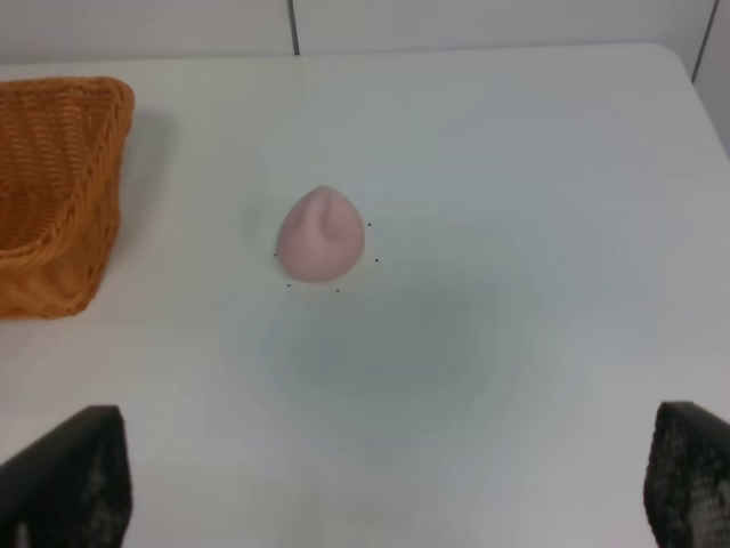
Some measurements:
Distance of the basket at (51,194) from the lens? 553 millimeters
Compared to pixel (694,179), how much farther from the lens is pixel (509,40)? 147 millimeters
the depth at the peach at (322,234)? 474 millimeters
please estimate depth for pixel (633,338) 442 millimeters
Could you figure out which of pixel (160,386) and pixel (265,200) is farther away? pixel (265,200)
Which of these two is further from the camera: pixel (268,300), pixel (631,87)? pixel (631,87)
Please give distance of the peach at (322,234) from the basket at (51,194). 236 millimeters
